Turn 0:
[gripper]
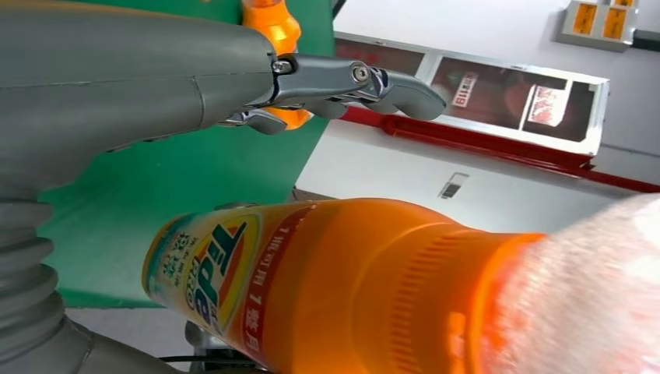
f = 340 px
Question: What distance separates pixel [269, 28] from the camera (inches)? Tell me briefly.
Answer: Depth: 16.2 inches.

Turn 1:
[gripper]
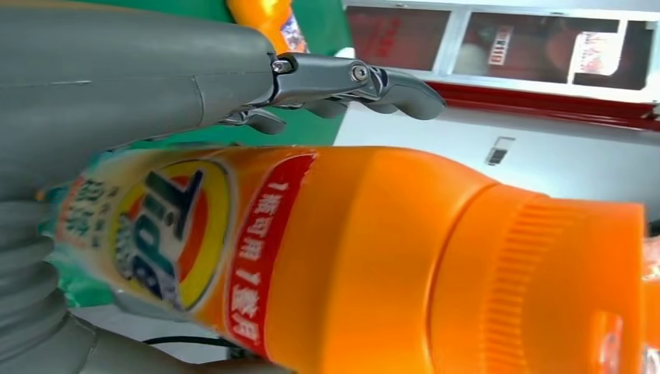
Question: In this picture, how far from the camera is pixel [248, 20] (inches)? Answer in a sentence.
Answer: The depth is 15.5 inches.

